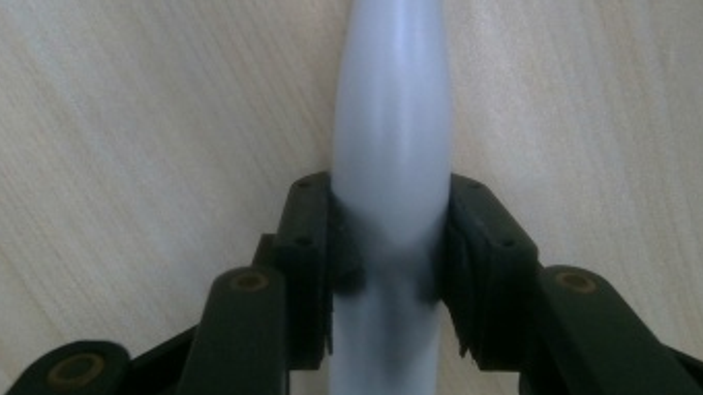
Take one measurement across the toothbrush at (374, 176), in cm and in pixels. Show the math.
Real size ≈ 2.2 cm
Edge pixels: (331, 175), (449, 180)
Size in pixels = √((449 - 331)² + (180 - 175)²) = 118 px
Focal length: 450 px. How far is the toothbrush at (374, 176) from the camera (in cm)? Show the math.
Depth = focal length · real size / size in pixels = 450 · 2.2 / 118 = 8.4 cm
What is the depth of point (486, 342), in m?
0.072
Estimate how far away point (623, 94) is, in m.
0.107
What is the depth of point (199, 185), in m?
0.112
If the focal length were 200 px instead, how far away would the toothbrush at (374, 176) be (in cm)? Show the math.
Depth = focal length · real size / size in pixels = 200 · 2.2 / 118 = 3.7 cm
